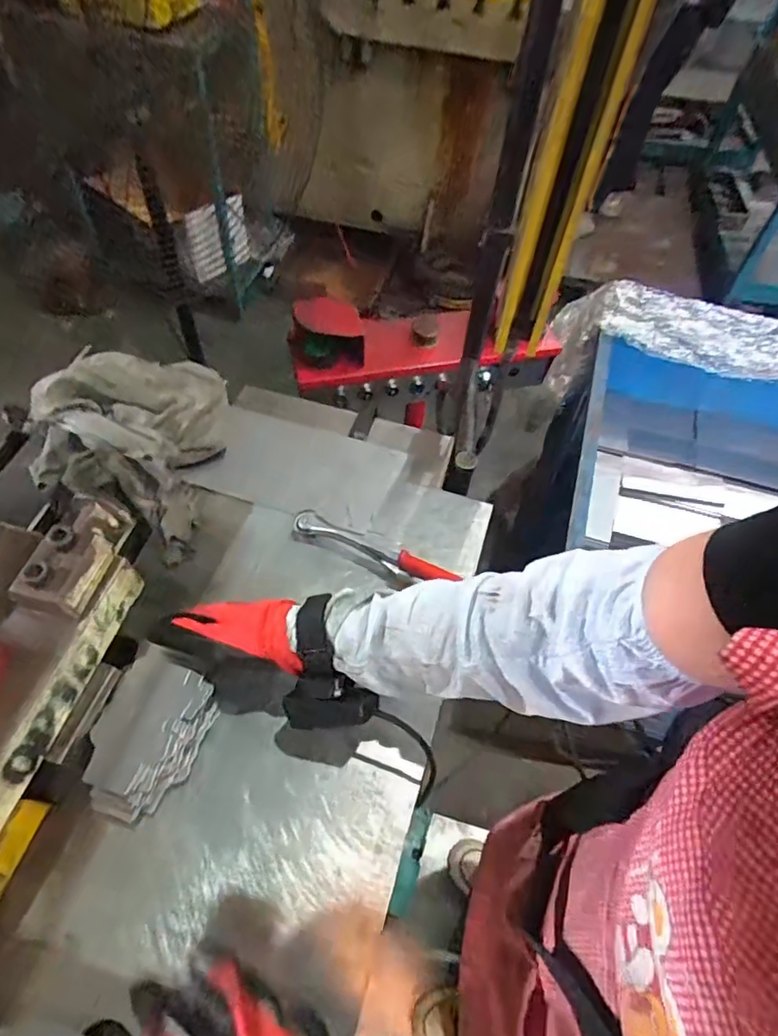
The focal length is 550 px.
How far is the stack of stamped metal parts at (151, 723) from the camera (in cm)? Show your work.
Edge pixels: (188, 668), (101, 814)
Actual size ≈ 13.9 cm
Size in pixels = √((188 − 101)² + (814 − 668)²) = 170 px
Depth = focal length × actual size / size in pixels = 550 × 13.9 / 170 = 45.0 cm
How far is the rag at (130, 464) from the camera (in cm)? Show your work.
Edge pixels: (168, 363), (168, 565)
Actual size ≈ 22.6 cm
Size in pixels = 565 − 363 = 202 px
Depth = focal length × actual size / size in pixels = 550 × 22.6 / 202 = 61.5 cm
